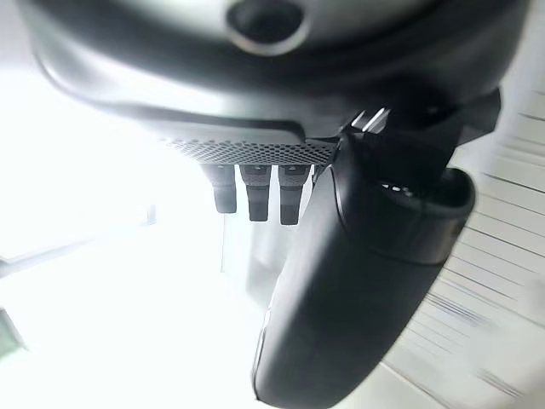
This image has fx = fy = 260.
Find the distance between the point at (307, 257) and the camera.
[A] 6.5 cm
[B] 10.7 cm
A
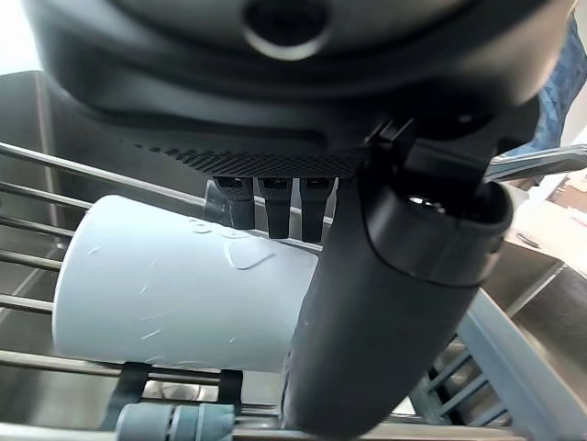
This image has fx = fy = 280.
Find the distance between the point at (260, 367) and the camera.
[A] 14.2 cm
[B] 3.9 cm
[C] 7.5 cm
A
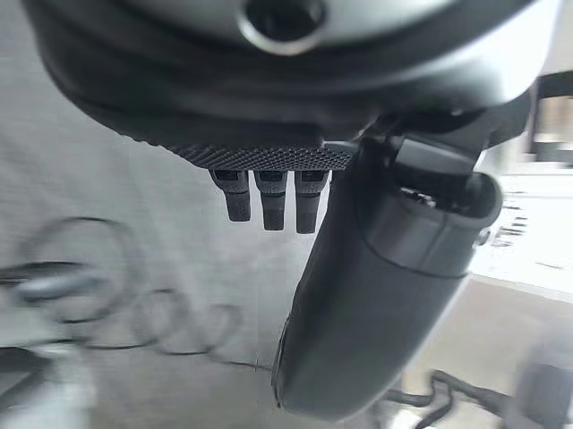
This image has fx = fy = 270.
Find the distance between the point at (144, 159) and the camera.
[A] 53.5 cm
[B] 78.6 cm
A
